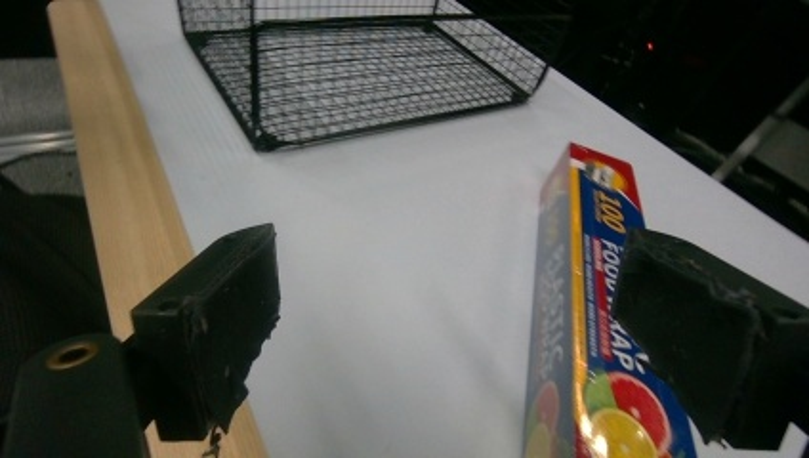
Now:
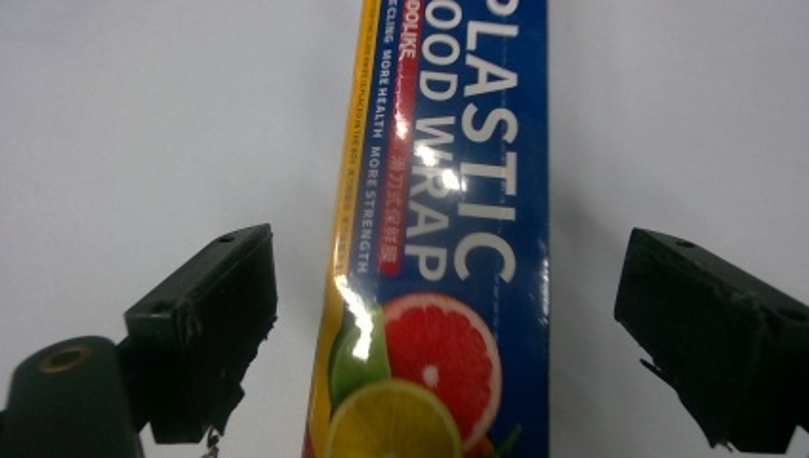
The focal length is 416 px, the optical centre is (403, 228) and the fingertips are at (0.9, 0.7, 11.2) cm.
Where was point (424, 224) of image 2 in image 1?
[619, 342]
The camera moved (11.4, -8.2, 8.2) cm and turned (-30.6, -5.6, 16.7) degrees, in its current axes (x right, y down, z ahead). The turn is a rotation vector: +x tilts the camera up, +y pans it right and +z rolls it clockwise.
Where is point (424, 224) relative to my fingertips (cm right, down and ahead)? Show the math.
Match in image 1: (619, 342)
Lens distortion: small
Corrected for the turn = (619, 342) rotated by (30.6, 5.6, -16.7) degrees = (676, 35)
Shift in x = 676 − 424 = 252 px
Pixels from centre = 676 − 403 = 273 px
Depth = (focal length × move right − pixels from centre × move ahead) / shift = (416 × 11.4 − 273 × 8.2) / 252 = (4742.4 − 2238.6) / 252 = 2503.8 / 252 = 9.9 cm
Right of the camera = (x − centre x) × depth / focal length = (424 − 403) × 9.9 / 416 = 0.5 cm
Down from the camera = (y − centre y) × depth / focal length = (224 − 228) × 9.9 / 416 = -0.1 cm
From the fingertips = (right, down, depth) − fingertips = (0.5, -0.1, 9.9) − (0.9, 0.7, 11.2) = (-0.4, -0.8, -1.3) cm
Would closing now pinch that exact spot? maybe
